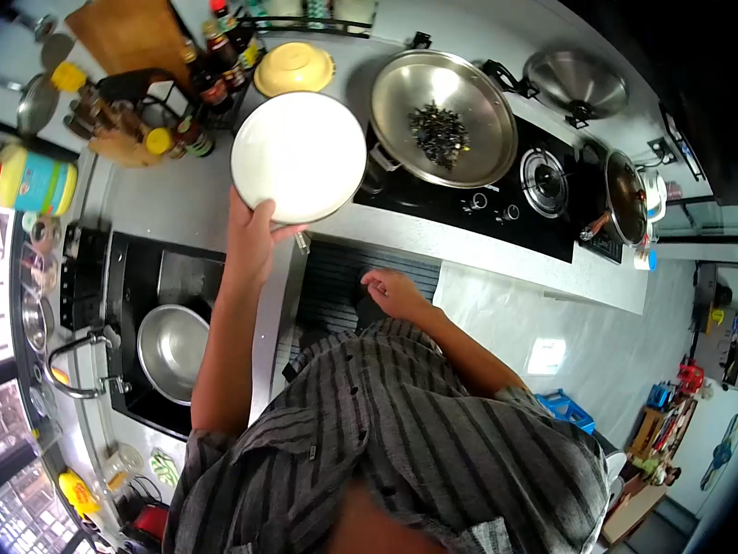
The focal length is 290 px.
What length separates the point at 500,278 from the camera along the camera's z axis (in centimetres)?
155.5

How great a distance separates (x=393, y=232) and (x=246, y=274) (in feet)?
1.391

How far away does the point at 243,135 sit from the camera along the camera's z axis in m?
0.315

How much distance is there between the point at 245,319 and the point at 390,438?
0.730ft

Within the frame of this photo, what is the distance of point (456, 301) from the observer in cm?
154.6

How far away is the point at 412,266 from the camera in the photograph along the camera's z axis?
1497 millimetres

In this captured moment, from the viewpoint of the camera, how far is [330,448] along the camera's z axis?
0.251 m

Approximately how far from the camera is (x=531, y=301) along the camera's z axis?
1.623m

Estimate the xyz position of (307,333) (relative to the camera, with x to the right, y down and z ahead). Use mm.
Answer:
(-306, 282, 1383)

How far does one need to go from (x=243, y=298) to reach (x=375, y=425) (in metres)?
0.211

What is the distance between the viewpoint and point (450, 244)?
0.698 meters

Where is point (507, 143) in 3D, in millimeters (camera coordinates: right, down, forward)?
(329, -311, 559)

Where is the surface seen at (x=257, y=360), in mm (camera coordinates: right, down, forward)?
(-270, 204, 638)

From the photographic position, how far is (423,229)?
26.83 inches

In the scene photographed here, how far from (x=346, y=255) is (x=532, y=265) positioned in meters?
0.931

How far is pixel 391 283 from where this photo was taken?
51.8 centimetres

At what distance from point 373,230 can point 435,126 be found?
0.298m

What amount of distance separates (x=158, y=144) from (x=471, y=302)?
1603 millimetres
